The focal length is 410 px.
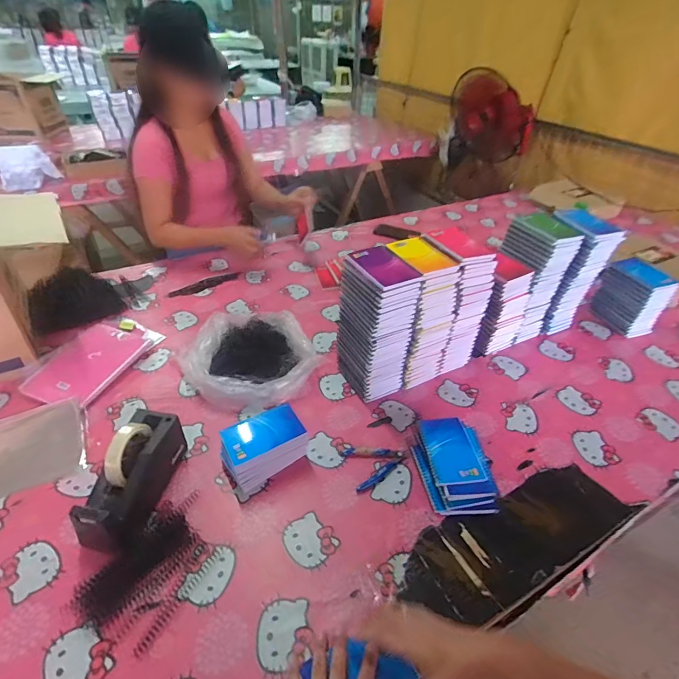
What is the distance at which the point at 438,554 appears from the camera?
64.3 centimetres

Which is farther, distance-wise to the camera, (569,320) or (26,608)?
(569,320)

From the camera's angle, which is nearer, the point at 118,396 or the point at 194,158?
the point at 118,396

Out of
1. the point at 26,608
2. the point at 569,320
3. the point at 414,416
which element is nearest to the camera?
the point at 26,608

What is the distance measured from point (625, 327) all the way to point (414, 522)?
3.161 feet

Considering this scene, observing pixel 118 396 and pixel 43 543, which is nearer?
pixel 43 543

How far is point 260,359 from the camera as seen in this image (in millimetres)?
918

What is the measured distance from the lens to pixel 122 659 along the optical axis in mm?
522

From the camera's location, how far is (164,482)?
69.4 centimetres

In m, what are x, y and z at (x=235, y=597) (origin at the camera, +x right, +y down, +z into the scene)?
(-0.148, 0.368, 0.582)

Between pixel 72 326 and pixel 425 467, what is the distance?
94.3 centimetres

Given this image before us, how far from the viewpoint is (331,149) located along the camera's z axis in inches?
98.88

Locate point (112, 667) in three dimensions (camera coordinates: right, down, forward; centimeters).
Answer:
(-28.6, 41.5, 51.6)

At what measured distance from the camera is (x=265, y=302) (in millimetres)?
1165

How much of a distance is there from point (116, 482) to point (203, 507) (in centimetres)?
14.3

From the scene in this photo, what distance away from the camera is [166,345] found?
1.009 meters

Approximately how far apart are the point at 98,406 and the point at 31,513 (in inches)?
8.80

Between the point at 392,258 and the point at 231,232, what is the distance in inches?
26.41

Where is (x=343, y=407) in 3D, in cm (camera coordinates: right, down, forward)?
(0.8, 14.6, 87.5)

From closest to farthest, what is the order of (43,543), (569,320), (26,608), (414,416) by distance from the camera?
(26,608), (43,543), (414,416), (569,320)

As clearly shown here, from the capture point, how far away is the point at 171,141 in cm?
115.0

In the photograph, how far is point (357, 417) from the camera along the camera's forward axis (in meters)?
0.855

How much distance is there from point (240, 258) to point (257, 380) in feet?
1.939
